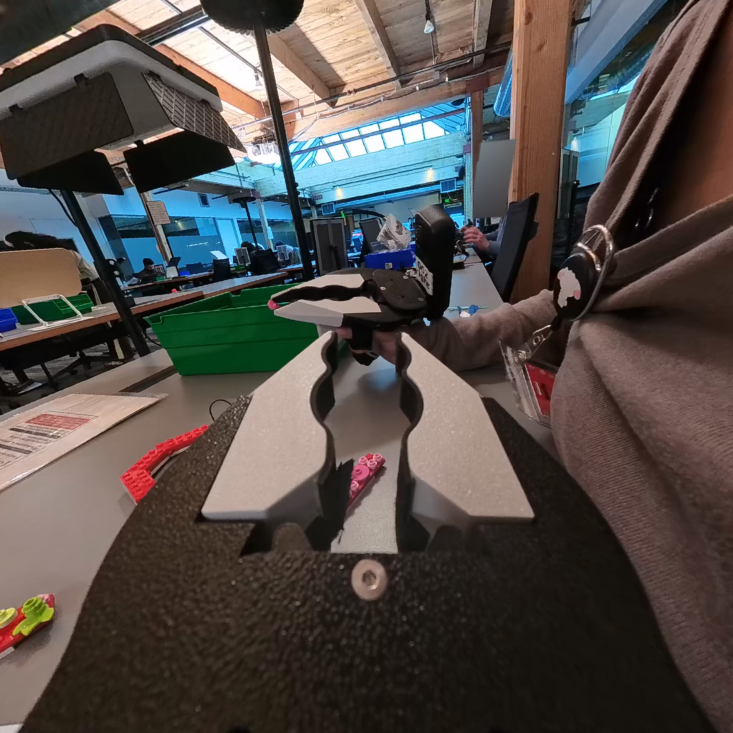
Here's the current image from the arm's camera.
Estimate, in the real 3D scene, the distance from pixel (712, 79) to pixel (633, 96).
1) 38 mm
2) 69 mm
2)
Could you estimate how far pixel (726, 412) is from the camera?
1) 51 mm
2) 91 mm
2)
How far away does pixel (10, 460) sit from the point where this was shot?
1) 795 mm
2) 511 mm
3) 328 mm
3)
